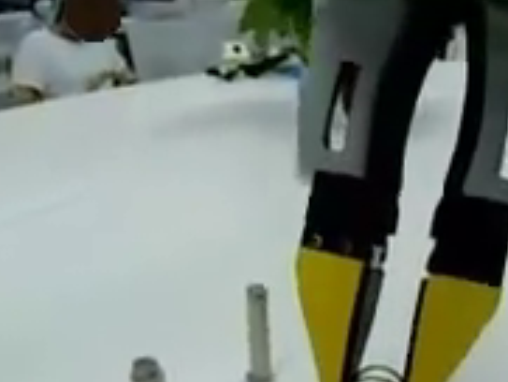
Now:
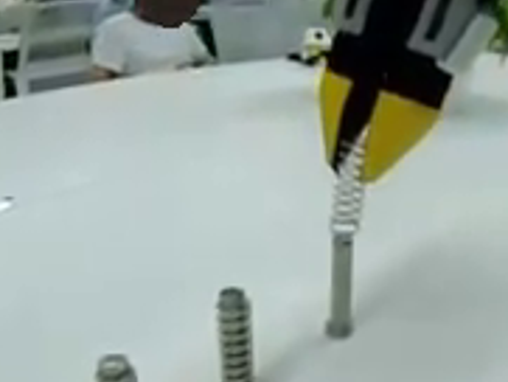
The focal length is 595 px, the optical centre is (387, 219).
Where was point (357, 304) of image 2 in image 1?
[277, 351]
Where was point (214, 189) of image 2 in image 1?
[133, 223]
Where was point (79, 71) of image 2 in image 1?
[2, 92]
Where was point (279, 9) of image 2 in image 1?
[199, 21]
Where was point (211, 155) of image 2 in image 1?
[130, 185]
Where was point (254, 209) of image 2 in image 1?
[173, 243]
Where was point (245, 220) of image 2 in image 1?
[165, 256]
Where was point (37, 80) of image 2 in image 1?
out of view
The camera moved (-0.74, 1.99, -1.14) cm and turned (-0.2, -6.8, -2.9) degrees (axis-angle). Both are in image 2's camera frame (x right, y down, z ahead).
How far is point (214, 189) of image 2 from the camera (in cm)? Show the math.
Same point in image 1: (133, 223)
Lens distortion: too large to triangulate
Estimated depth ≈ 55.2 cm
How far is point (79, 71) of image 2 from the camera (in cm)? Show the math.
Same point in image 1: (2, 92)
Lens distortion: too large to triangulate
Estimated depth ≈ 285.1 cm
